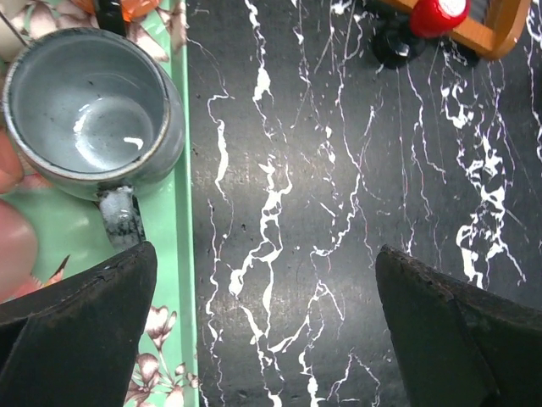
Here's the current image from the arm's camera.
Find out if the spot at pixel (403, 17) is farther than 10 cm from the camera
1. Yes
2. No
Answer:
1. Yes
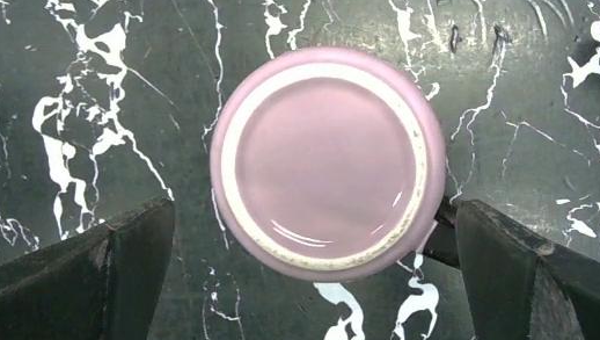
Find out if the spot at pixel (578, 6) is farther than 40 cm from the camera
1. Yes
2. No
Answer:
2. No
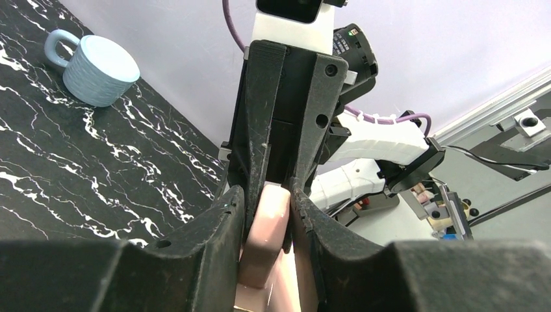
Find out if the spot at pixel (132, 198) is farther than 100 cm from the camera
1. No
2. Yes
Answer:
1. No
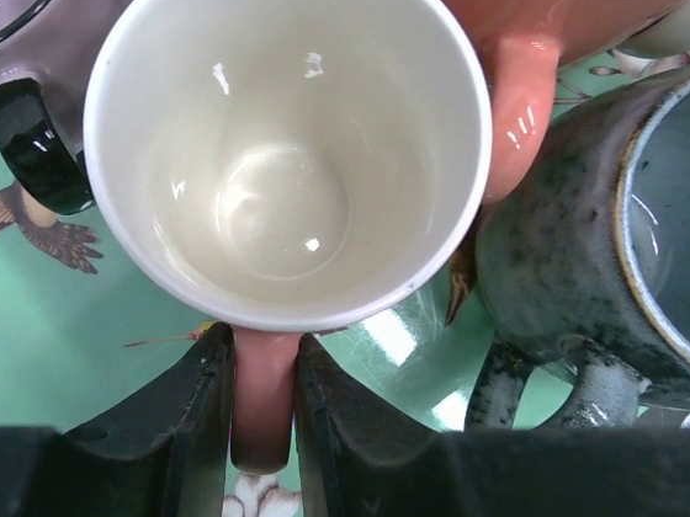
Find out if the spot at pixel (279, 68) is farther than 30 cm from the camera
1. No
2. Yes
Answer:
1. No
